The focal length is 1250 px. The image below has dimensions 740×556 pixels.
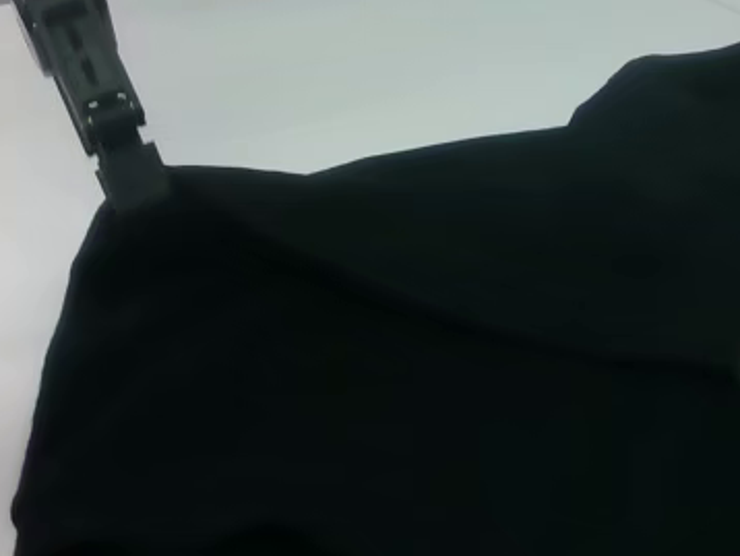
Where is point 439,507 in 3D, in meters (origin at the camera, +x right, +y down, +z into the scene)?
(0.018, 0.060, 0.330)

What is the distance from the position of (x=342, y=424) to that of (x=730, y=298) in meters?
0.138

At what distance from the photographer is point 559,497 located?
33.1 centimetres

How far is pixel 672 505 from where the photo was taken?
325 millimetres

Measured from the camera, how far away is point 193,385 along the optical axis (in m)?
0.382

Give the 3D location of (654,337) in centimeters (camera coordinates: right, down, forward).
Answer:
(8.9, 1.9, 38.9)

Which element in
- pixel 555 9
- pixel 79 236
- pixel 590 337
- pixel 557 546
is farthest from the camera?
pixel 555 9

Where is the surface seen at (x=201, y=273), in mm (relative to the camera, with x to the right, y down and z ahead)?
(-57, -2, 432)

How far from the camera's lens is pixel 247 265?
0.437 meters

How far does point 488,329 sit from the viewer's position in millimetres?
399

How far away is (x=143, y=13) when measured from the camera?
70.3cm

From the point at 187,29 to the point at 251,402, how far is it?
13.96 inches

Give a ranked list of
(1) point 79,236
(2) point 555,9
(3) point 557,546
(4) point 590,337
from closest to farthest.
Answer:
1. (3) point 557,546
2. (4) point 590,337
3. (1) point 79,236
4. (2) point 555,9

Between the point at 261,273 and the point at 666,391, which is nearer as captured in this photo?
the point at 666,391

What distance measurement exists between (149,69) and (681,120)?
0.872ft

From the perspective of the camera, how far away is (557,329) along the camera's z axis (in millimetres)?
396

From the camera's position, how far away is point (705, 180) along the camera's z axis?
47.5 centimetres

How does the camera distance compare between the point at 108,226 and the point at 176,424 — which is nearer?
the point at 176,424

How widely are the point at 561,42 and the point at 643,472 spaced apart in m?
0.345

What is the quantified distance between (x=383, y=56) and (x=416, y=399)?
0.978 ft

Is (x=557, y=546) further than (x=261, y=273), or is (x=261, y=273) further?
(x=261, y=273)

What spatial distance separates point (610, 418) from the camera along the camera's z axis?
1.174 feet

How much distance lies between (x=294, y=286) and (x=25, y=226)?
12.4 centimetres
